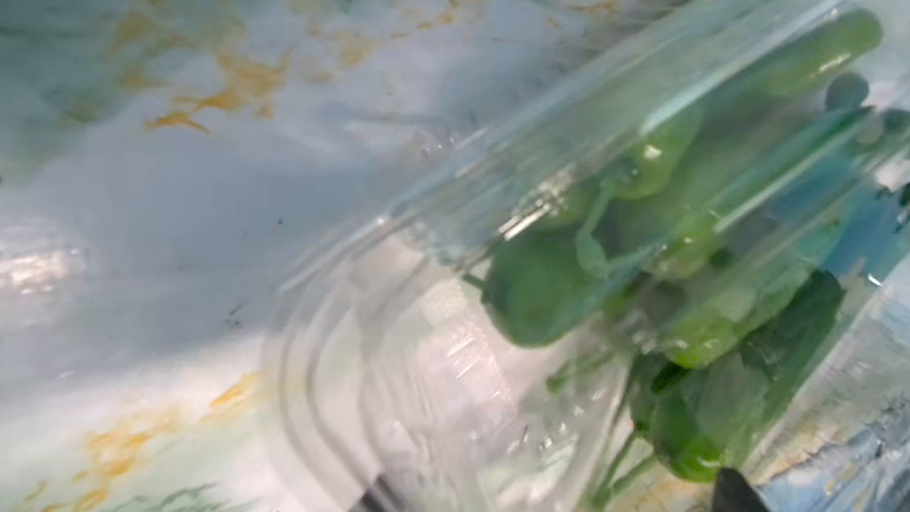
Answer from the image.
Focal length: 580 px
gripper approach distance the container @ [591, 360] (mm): 55
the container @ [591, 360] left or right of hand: right
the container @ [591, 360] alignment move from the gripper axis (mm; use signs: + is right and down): [13, 23]
